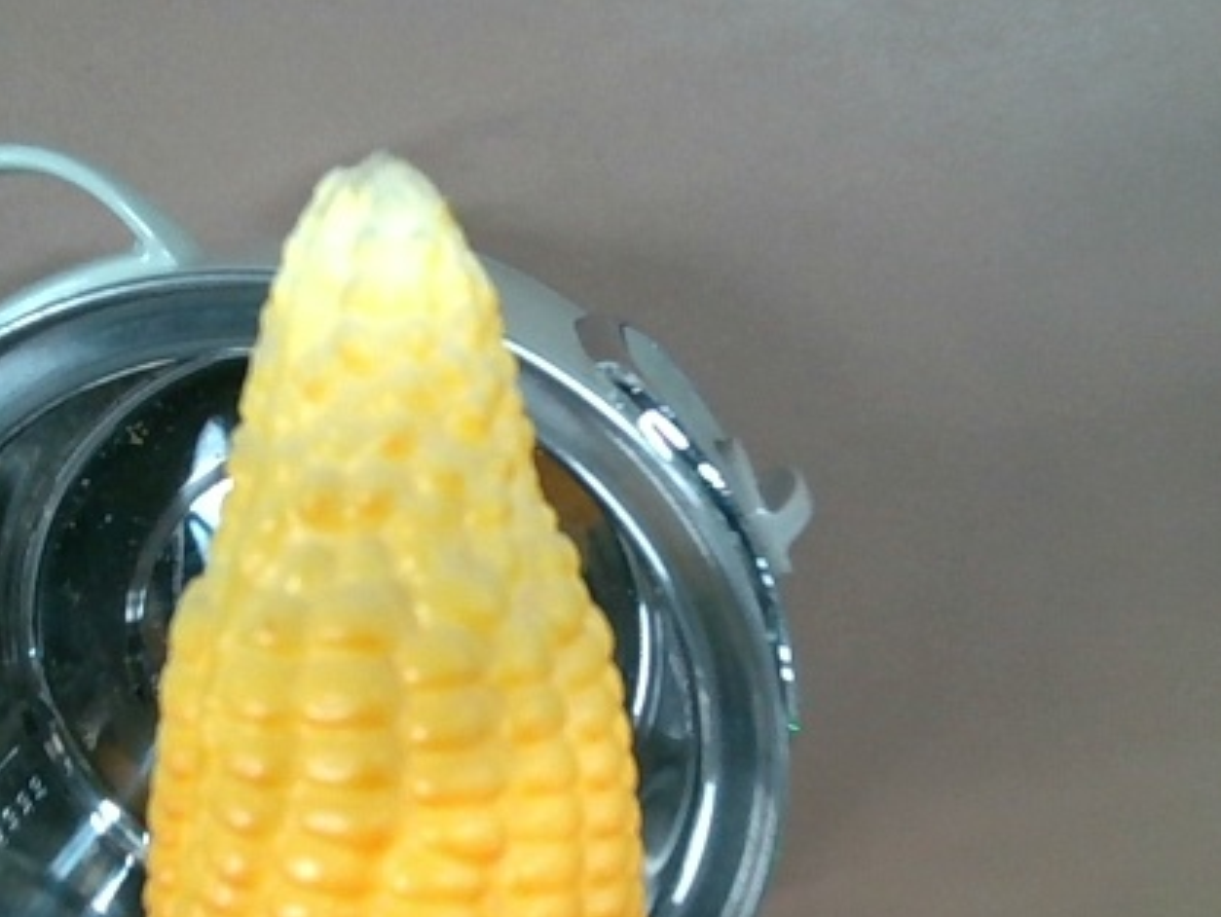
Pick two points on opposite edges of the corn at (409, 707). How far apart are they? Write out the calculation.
True size ≈ 4.1 cm
Endpoints: (163, 724), (620, 694)
Size in pixels = √((620 − 163)² + (724 − 694)²) = 458 px
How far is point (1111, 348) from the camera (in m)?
0.353
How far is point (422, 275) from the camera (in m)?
0.102
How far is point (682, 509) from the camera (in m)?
0.232
